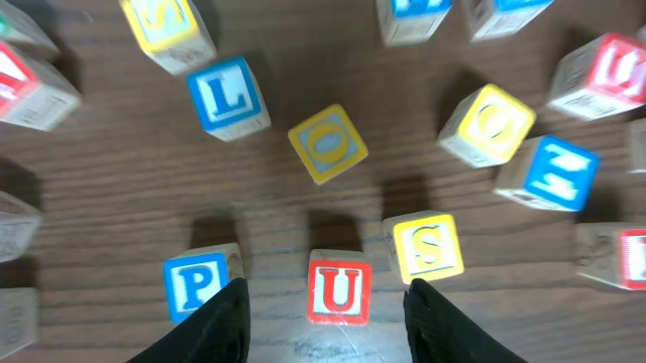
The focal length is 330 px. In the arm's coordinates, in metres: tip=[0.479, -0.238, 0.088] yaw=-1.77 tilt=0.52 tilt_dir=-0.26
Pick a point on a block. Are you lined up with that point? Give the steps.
Block: pixel (326, 140)
Spot straight below the gripper: (318, 261)
Error right in the picture ≈ 0.003 m
Error up in the picture ≈ 0.058 m
Picture right, in the arm's axes = (cos(yaw), sin(yaw)) = (cos(-1.77), sin(-1.77)) = (-0.198, -0.980)
Picture up, in the arm's axes = (-sin(yaw), cos(yaw)) = (0.980, -0.198)
Move = error right × picture right + error up × picture up = 0.003 × (-0.198, -0.980) + 0.058 × (0.980, -0.198) = (0.056, -0.014) m
Goal = tip + move = (0.479, -0.238) + (0.056, -0.014) = (0.535, -0.252) m
Length of the move = √(0.056² + (-0.014)²) = 0.058 m
Lined up (within 0.02 m)? 0.058 ≥ 0.02, so no
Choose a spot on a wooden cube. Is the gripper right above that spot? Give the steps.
Wooden cube: pixel (339, 275)
Spot straight below the gripper: (318, 261)
Error right in the picture ≈ 0.010 m
Error up in the picture ≈ -0.007 m
Picture right, in the arm's axes = (cos(yaw), sin(yaw)) = (cos(-1.77), sin(-1.77)) = (-0.198, -0.980)
Picture up, in the arm's axes = (-sin(yaw), cos(yaw)) = (0.980, -0.198)
Move = error right × picture right + error up × picture up = 0.010 × (-0.198, -0.980) + (-0.007) × (0.980, -0.198) = (-0.009, -0.008) m
Goal = tip + move = (0.479, -0.238) + (-0.009, -0.008) = (0.470, -0.246) m
Length of the move = √((-0.009)² + (-0.008)²) = 0.012 m
Lined up (within 0.02 m)? 0.012 < 0.02, so yes
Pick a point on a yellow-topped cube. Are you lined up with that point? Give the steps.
Yellow-topped cube: pixel (420, 233)
Spot straight below the gripper: (318, 261)
Error right in the picture ≈ 0.048 m
Error up in the picture ≈ 0.013 m
Picture right, in the arm's axes = (cos(yaw), sin(yaw)) = (cos(-1.77), sin(-1.77)) = (-0.198, -0.980)
Picture up, in the arm's axes = (-sin(yaw), cos(yaw)) = (0.980, -0.198)
Move = error right × picture right + error up × picture up = 0.048 × (-0.198, -0.980) + 0.013 × (0.980, -0.198) = (0.003, -0.050) m
Goal = tip + move = (0.479, -0.238) + (0.003, -0.050) = (0.482, -0.288) m
Length of the move = √(0.003² + (-0.050)²) = 0.050 m
Lined up (within 0.02 m)? 0.050 ≥ 0.02, so no
